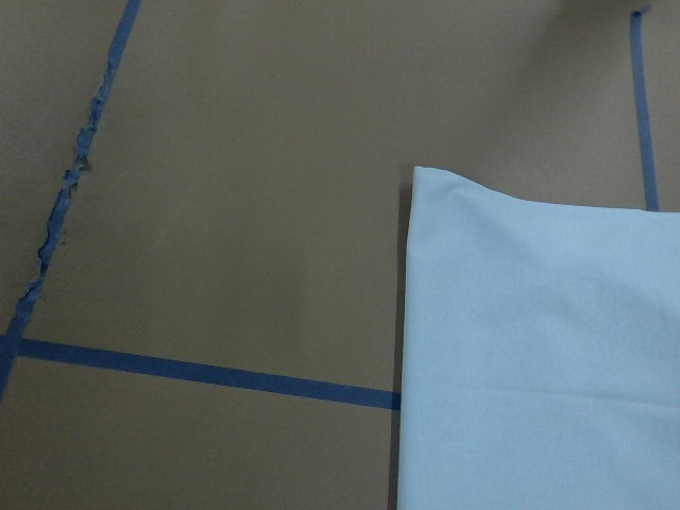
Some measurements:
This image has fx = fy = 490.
Figure out whether point (443,443) or point (172,74) is nearer the camera.
=> Point (443,443) is nearer the lens.
In the actual world, point (326,284) is how far from point (170,255) in mm?
=> Looks like 98 millimetres.
Looking at this photo, what's the depth of point (170,255) in mm?
=> 306 millimetres from the camera.
Estimate the true distance between point (443,443) and point (419,251). (Unit: mm)
=> ~118 millimetres
Estimate the camera's range to point (326,284). (Unit: mm)
=> That's 312 millimetres.
Please tell me the depth of point (419,251) as seen from the camera. (Unit: mm)
=> Approximately 324 millimetres.
From this vantage point, how far off is point (536,320) in mm?
=> Close to 317 millimetres.
Camera distance of point (330,375) in mm?
=> It's about 294 millimetres away.
